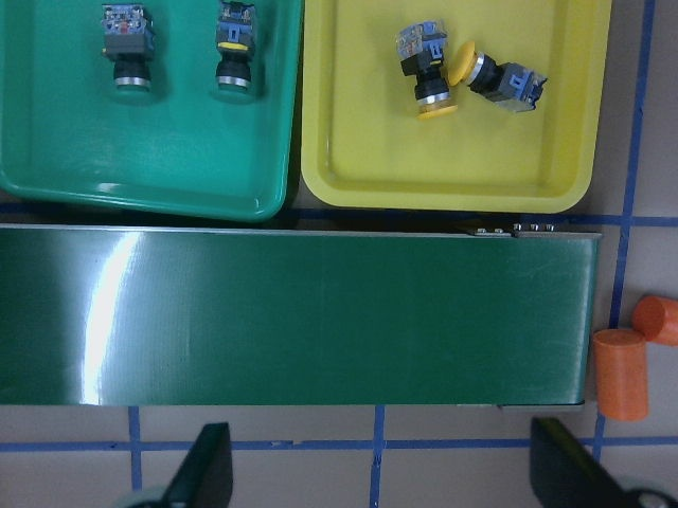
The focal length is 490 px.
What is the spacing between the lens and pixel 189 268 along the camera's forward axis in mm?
400

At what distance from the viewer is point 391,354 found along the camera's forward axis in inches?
16.54

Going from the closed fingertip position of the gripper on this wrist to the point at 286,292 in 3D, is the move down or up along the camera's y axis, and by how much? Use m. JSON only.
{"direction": "up", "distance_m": 0.026}

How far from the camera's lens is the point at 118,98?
439mm

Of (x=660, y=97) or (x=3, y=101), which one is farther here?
(x=660, y=97)

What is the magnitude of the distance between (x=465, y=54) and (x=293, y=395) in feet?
1.065

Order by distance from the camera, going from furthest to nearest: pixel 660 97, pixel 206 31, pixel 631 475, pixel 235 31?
pixel 631 475 → pixel 660 97 → pixel 206 31 → pixel 235 31

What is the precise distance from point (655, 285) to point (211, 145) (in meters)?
0.461

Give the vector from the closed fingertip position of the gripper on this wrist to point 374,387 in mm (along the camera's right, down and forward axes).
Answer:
(17, 58, 264)

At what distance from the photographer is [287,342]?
41.4 cm

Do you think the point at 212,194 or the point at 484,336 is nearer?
the point at 484,336

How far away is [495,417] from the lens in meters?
0.512

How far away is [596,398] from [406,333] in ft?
0.817

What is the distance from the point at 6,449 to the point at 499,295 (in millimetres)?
498

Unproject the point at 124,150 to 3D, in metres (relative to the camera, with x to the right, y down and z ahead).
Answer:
(-0.196, -0.094, 0.446)

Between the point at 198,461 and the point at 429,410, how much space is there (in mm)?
419

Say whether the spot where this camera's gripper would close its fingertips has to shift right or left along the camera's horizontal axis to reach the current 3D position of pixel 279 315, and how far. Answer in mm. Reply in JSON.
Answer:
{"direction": "left", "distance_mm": 63}

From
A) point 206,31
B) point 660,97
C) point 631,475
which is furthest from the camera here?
point 631,475

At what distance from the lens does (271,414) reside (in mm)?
497

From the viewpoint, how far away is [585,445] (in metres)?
0.526

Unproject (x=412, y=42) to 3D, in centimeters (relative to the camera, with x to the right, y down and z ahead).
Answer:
(6.0, -17.8, 41.5)

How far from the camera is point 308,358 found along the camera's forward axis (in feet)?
1.368

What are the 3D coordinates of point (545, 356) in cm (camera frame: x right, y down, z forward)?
(17.7, 8.9, 42.9)

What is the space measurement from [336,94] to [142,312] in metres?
0.254

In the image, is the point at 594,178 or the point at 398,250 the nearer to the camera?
the point at 398,250

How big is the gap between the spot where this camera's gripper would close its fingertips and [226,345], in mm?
274

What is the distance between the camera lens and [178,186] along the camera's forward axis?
45.4 cm
